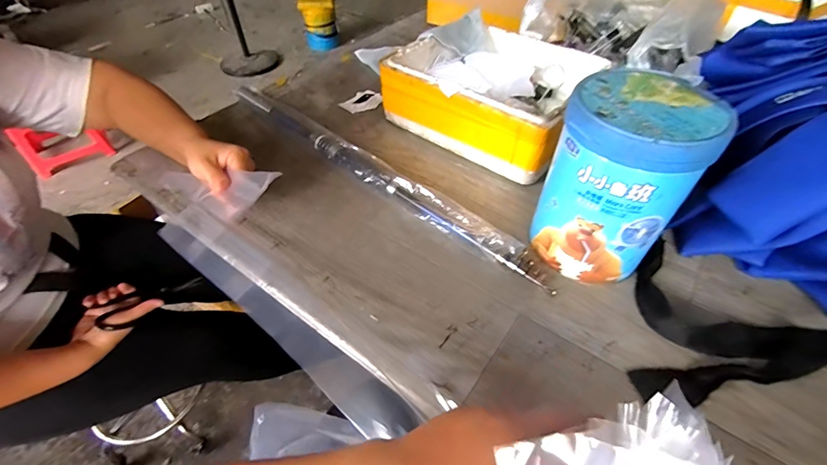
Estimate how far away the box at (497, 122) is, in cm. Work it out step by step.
Edge pixels: (380, 61), (556, 144)
True span ≈ 30.7 cm
Span in pixels = √((556 − 380)² + (144 − 61)²) = 195 px
Focal length ≈ 380 px
Distance = focal length × true span / span in pixels = 380 × 30.7 / 195 = 59.8 cm
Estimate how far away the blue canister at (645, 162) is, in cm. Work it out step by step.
Edge pixels: (679, 77), (541, 260)
True span ≈ 23.5 cm
Span in pixels = √((679 − 541)² + (260 − 77)²) = 229 px
Distance = focal length × true span / span in pixels = 380 × 23.5 / 229 = 39.0 cm
